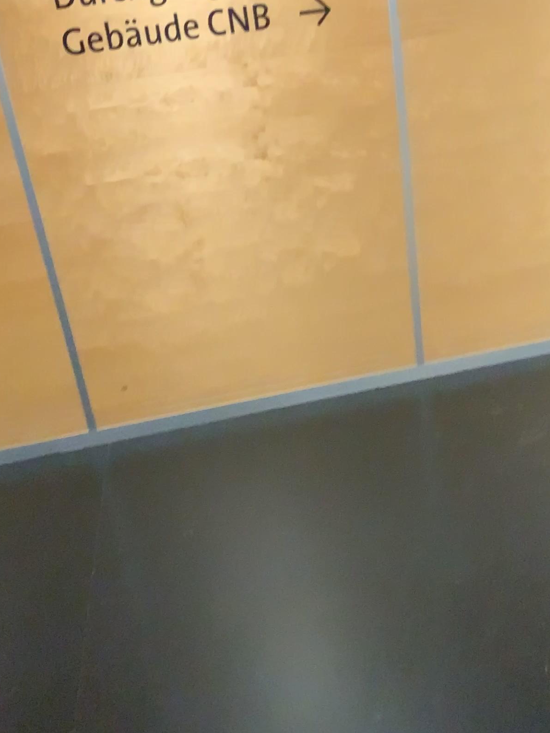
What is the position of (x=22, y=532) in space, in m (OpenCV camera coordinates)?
(-0.95, 0.63, 2.80)

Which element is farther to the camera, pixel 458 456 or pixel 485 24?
pixel 485 24

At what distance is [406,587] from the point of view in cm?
216

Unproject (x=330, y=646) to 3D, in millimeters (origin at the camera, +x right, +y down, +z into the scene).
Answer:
(149, 756, 1977)

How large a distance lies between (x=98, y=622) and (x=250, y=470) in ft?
3.09

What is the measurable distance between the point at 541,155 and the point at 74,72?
211 centimetres

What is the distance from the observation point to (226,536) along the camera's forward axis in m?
2.56

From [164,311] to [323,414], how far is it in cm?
87

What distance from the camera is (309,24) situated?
308cm

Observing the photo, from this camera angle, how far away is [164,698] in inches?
74.8

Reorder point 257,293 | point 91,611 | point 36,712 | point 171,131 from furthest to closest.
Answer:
point 257,293
point 171,131
point 91,611
point 36,712

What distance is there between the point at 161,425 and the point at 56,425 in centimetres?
48

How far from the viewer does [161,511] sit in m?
2.78

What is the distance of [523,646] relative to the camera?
1.87 meters

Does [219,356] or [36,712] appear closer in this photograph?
[36,712]

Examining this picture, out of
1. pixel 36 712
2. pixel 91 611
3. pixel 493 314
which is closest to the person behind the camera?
pixel 36 712

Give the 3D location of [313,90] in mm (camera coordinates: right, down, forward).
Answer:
(164, -1190, 3170)

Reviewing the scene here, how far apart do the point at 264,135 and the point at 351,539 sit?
1.78 m

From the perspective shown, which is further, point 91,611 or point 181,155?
point 181,155

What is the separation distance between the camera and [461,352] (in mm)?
3682

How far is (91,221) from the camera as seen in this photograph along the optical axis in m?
3.21

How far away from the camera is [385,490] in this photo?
2.68 metres

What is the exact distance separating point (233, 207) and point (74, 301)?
82 centimetres
